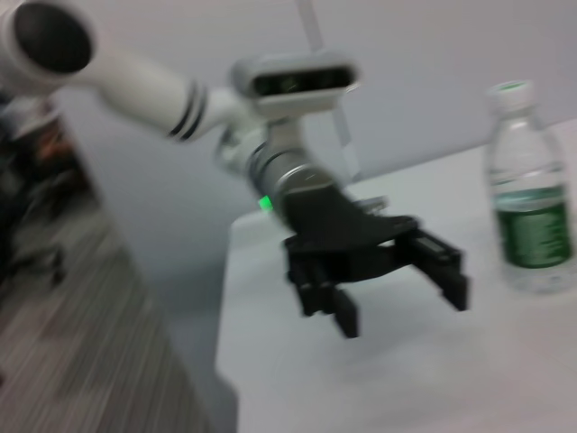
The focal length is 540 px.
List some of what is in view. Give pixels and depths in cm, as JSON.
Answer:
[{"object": "bottle", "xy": [527, 189], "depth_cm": 43.4}]

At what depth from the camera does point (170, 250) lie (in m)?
0.906

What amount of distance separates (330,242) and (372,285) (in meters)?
0.218

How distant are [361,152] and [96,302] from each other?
205.4cm

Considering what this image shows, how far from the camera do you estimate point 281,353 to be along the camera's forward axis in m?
0.495

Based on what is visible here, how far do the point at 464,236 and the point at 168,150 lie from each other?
18.35 inches

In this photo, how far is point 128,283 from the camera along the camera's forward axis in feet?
8.788

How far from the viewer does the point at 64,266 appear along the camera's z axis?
10.352 ft

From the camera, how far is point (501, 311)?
1.513 feet

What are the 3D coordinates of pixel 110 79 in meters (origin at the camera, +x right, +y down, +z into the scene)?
(-0.141, -0.106, 0.421)

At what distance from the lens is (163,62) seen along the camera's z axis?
0.791 meters

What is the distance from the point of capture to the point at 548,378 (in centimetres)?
38.0

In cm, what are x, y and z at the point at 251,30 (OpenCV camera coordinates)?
(-6.2, -26.7, 78.1)

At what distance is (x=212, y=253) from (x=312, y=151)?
0.783 feet

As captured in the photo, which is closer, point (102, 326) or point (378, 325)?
point (378, 325)

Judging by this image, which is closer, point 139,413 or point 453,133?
point 453,133

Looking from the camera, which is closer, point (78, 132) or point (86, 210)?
point (78, 132)

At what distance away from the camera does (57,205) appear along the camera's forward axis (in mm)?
4438
